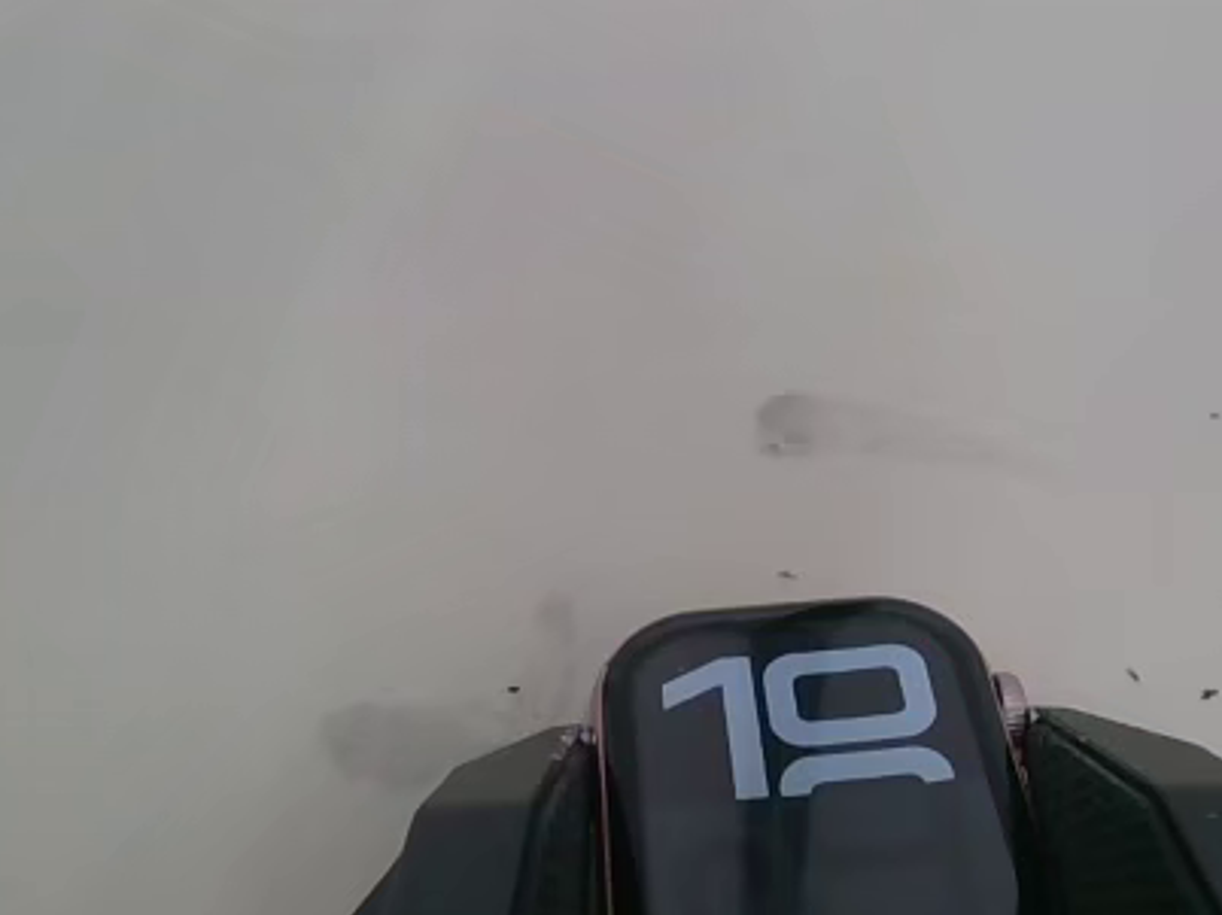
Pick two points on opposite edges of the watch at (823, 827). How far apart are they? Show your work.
True size ≈ 3.3 cm
Edges: (602, 847), (1029, 810)
Size in pixels = sqrt((1029 - 602)^2 + (847 - 810)^2) = 429 px
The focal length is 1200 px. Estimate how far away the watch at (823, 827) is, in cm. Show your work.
Distance = focal length * true size / size in pixels = 1200 * 3.3 / 429 = 9.2 cm
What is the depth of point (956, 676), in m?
0.100
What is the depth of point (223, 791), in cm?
10.9
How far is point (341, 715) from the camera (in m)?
0.113
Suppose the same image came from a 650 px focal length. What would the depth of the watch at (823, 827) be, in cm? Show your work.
Distance = focal length * true size / size in pixels = 650 * 3.3 / 429 = 5.0 cm
